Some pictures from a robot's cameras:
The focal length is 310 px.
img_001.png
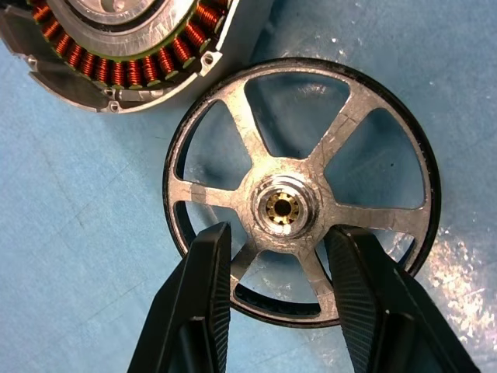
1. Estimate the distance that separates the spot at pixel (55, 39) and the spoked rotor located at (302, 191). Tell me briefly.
Somewhere around 0.099 m.
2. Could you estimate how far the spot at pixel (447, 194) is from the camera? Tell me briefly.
Depth: 0.098 m.
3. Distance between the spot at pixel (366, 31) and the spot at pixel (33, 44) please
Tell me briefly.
Looks like 0.113 m.
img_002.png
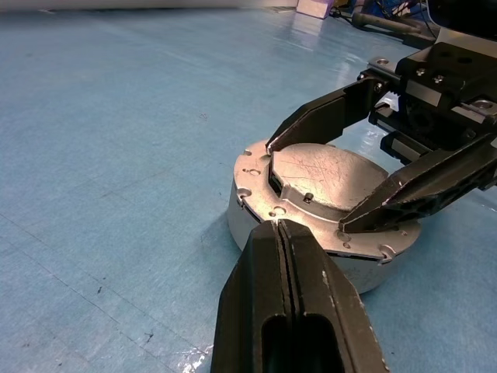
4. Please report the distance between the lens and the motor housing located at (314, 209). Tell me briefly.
Roughly 0.127 m.
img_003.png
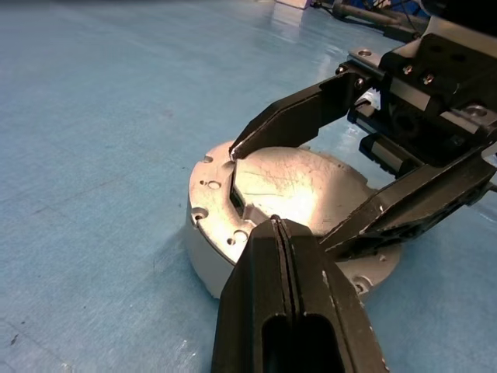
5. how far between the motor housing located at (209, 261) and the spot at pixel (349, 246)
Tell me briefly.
Best guess: 0.047 m.
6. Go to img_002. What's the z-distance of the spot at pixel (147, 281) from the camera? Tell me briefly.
Close to 0.130 m.
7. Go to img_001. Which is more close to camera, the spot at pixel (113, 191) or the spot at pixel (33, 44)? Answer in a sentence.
Pretty sure it's the spot at pixel (33, 44).
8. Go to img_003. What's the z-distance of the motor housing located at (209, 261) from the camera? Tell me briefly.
Approximately 0.107 m.
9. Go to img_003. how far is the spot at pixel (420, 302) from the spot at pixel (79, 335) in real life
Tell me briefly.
Roughly 0.144 m in a straight line.
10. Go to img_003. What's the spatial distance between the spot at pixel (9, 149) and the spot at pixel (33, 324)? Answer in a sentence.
My estimate is 0.109 m.
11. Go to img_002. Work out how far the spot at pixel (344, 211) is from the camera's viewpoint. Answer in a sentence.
I'd estimate 0.124 m.
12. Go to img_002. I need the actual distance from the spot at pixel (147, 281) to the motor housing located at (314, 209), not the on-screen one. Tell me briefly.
Best guess: 0.076 m.
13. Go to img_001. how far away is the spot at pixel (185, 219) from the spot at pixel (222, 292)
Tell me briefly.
About 0.058 m.
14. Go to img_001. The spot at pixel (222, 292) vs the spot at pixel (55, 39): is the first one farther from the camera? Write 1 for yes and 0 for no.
0
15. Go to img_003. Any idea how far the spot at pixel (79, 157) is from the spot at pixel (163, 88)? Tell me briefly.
approx 0.120 m
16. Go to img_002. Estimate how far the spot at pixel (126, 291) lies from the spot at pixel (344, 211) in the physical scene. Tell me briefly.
Straight line: 0.094 m.
